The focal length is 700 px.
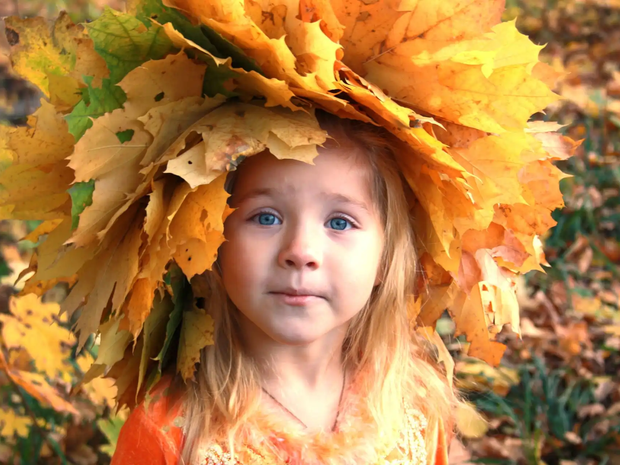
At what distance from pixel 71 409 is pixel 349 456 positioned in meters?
1.01

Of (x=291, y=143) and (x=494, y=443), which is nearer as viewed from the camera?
(x=291, y=143)

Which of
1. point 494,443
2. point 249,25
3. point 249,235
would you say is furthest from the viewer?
point 494,443

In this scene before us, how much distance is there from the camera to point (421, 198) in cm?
151

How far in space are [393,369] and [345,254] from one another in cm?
47

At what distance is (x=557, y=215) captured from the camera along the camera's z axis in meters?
3.97

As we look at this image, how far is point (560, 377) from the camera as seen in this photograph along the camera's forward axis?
10.1ft

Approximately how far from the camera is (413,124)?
51.0 inches

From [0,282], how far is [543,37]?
14.1 feet

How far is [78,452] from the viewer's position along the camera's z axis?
2.51 meters

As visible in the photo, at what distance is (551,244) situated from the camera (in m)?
3.88

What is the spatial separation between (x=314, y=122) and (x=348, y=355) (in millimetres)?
705

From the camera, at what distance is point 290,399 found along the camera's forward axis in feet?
5.34

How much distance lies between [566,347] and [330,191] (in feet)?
7.25

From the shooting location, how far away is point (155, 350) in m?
1.54

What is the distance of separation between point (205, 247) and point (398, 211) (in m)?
0.50

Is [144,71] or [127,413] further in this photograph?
[127,413]

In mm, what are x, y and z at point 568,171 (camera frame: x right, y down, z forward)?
(1572, -370, 4248)

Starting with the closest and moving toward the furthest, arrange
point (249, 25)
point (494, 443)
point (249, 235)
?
point (249, 25) < point (249, 235) < point (494, 443)

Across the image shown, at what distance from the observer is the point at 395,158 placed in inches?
60.5

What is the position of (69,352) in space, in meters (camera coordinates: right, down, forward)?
(-0.88, 0.44, 2.57)

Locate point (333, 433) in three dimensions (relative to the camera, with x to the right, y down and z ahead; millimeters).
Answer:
(55, 466, 1628)

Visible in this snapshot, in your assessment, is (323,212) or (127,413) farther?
(127,413)
